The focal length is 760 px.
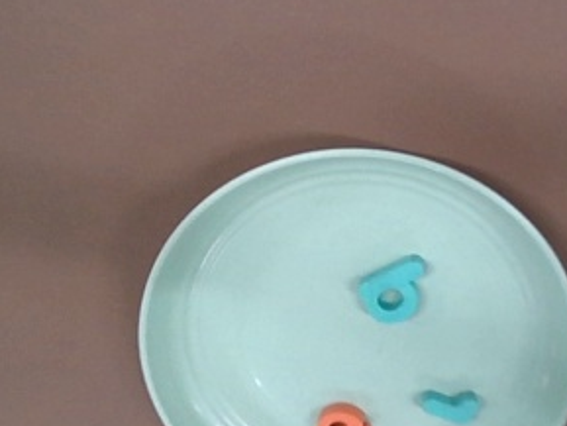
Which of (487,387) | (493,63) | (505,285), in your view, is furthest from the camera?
(487,387)

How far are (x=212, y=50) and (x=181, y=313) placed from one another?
116mm

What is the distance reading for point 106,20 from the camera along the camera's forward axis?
1.097ft

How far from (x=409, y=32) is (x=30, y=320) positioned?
0.753 feet

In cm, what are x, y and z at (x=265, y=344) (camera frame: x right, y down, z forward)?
(-0.8, 6.3, 36.4)

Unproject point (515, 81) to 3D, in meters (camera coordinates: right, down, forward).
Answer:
(0.095, -0.054, 0.309)

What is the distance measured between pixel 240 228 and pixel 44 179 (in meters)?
0.09

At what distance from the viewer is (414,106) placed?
1.051ft

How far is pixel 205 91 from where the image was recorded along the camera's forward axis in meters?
0.34

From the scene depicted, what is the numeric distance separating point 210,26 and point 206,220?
7.8 cm

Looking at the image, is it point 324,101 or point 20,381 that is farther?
point 20,381

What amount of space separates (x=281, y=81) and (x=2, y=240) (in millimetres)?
155

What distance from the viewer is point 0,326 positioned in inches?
15.61

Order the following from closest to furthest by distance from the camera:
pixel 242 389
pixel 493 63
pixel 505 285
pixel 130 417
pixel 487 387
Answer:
pixel 493 63, pixel 505 285, pixel 487 387, pixel 242 389, pixel 130 417

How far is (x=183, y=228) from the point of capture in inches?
12.86

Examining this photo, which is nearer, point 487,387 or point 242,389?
point 487,387

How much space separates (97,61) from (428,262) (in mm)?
163

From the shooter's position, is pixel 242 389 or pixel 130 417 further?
pixel 130 417

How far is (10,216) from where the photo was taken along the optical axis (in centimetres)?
37.4

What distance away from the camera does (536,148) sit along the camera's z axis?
31.6 cm

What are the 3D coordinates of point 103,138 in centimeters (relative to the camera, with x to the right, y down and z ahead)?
(-7.6, -3.1, 35.2)

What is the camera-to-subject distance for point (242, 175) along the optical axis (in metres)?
0.31

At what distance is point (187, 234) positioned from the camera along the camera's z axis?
0.33 m
